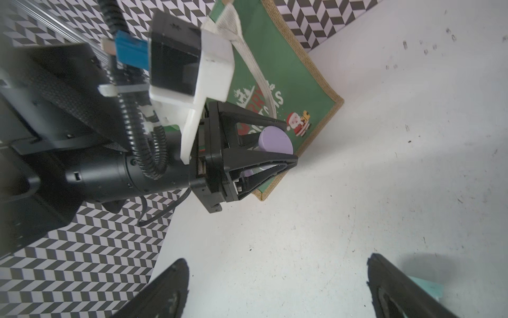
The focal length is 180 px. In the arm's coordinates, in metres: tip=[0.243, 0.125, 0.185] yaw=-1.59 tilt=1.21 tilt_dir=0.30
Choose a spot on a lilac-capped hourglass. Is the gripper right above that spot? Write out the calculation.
Lilac-capped hourglass: pixel (276, 140)
Spot straight below the gripper: (368, 287)
Offset right in the picture ~ -0.019 m
Offset up in the picture ~ 0.126 m
Picture right, in the arm's axes = (cos(yaw), sin(yaw)) = (cos(-1.59), sin(-1.59)) = (-0.019, -1.000)
Picture up, in the arm's axes = (-sin(yaw), cos(yaw)) = (1.000, -0.019)
Move = offset right * picture right + offset up * picture up = -0.019 * (-0.019, -1.000) + 0.126 * (1.000, -0.019) = (0.126, 0.017) m
Target = tip + move = (0.243, 0.125) + (0.126, 0.017) = (0.369, 0.142) m
Distance to move = sqrt(0.126**2 + 0.017**2) = 0.127 m
Lined up (within 0.02 m)? 0.127 >= 0.02, so no
